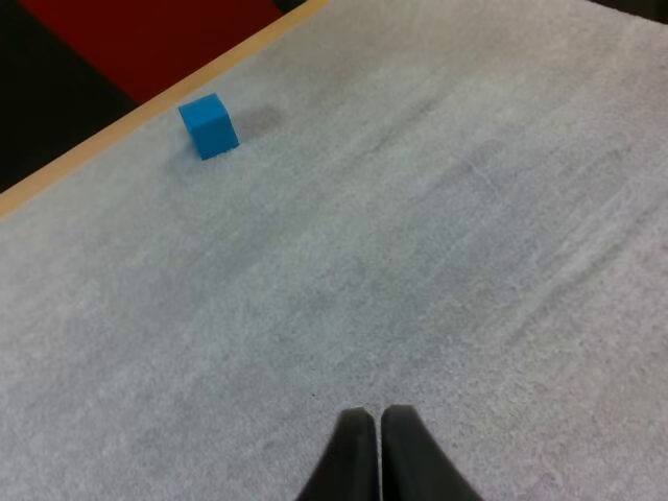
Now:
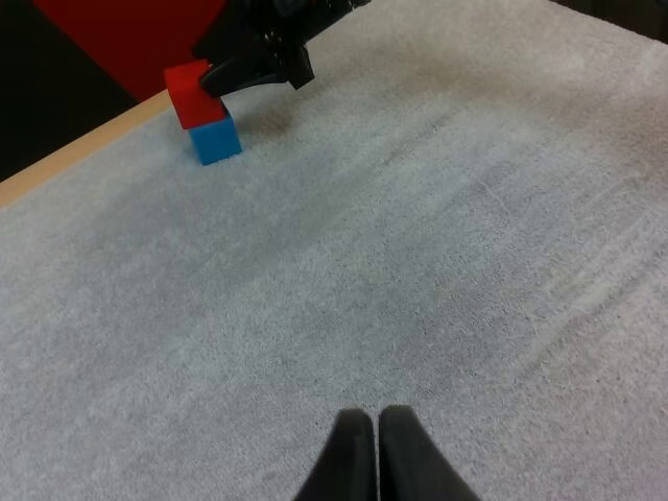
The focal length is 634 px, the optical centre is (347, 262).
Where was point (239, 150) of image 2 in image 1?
[236, 144]
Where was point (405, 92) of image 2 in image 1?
[394, 80]
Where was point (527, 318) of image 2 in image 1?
[513, 288]
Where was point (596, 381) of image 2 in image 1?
[579, 344]
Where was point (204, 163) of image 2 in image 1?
[203, 158]
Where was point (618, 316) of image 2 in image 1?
[601, 282]
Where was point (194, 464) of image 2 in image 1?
[199, 438]
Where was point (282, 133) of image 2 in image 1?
[276, 125]
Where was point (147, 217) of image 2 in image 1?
[150, 212]
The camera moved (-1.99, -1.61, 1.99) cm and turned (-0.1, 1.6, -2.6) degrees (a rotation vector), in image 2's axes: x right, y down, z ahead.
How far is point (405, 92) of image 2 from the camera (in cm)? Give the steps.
In image 1: (394, 80)
Lens distortion: small
Corrected for the turn = (394, 80) rotated by (0.1, -1.6, 2.6) degrees = (384, 81)
Disparity in x = 384 - 405 = -21 px
Pixels from centre = 384 - 347 = 37 px
Depth = (focal length × move right - pixels from centre × move ahead) / disparity = (634 × (-1.99) - 37 × 1.99) / (-21) = (-1261.66 - 73.63) / (-21) = -1335.29 / (-21) = 63.6 cm
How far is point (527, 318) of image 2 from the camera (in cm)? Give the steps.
In image 1: (513, 288)
Lens distortion: small
Corrected for the turn = (513, 288) rotated by (0.1, -1.6, 2.6) degrees = (493, 294)
Disparity in x = 493 - 527 = -34 px
Pixels from centre = 493 - 347 = 146 px
Depth = (focal length × move right - pixels from centre × move ahead) / disparity = (634 × (-1.99) - 146 × 1.99) / (-34) = (-1261.66 - 290.54) / (-34) = -1552.2 / (-34) = 45.7 cm
